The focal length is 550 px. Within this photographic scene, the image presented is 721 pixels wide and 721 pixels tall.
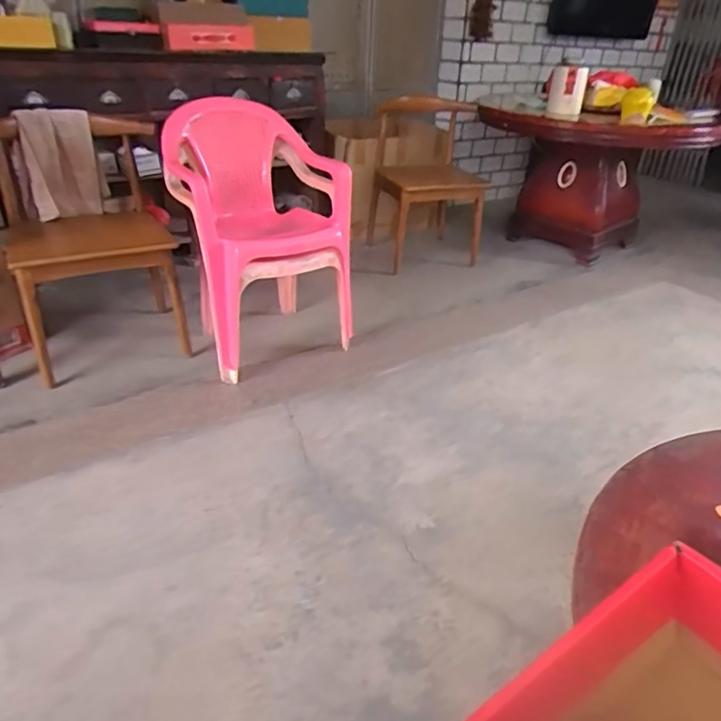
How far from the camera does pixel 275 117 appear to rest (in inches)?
72.12

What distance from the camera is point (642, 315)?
2170 mm

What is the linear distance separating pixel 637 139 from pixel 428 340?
3.688 feet

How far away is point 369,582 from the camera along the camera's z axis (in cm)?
116.5

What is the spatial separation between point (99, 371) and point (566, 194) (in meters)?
2.101

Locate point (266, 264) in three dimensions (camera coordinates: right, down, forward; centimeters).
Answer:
(-27.1, -27.5, 159.5)

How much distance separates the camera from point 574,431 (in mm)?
1575

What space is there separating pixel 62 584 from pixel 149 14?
75.07 inches

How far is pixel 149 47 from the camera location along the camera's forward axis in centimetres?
205.6

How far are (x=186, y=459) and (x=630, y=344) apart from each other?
1.575 metres

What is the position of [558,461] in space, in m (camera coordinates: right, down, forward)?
(0.529, 0.268, 1.454)

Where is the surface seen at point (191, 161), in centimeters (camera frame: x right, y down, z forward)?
(-51.3, -60.4, 168.7)

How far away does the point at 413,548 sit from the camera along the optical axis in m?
1.232

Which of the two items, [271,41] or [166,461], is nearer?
[166,461]

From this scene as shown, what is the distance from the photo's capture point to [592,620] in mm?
350

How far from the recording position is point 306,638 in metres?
1.053

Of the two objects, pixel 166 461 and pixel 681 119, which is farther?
pixel 681 119

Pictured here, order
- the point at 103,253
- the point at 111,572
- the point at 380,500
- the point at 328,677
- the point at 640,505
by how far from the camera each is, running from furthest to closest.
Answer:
the point at 103,253 → the point at 380,500 → the point at 111,572 → the point at 328,677 → the point at 640,505

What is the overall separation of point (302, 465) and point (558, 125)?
1.797m

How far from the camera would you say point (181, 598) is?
3.654 feet

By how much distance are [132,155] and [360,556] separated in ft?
5.484

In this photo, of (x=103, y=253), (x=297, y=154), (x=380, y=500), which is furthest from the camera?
(x=297, y=154)
